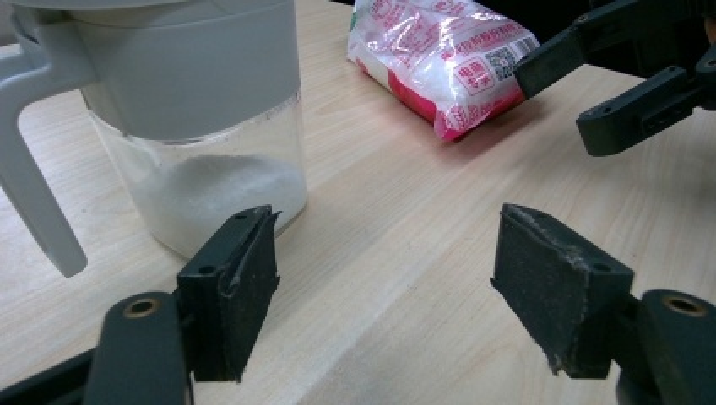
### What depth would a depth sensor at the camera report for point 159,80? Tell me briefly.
The camera is 108 mm from point 159,80.

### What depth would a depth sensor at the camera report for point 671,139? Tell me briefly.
The camera is 270 mm from point 671,139.

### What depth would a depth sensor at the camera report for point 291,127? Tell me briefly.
The camera is 155 mm from point 291,127.

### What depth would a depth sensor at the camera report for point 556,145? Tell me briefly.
The camera is 257 mm from point 556,145.

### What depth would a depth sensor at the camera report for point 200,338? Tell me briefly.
The camera is 67 mm from point 200,338.

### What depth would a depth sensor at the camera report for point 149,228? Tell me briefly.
The camera is 171 mm from point 149,228.

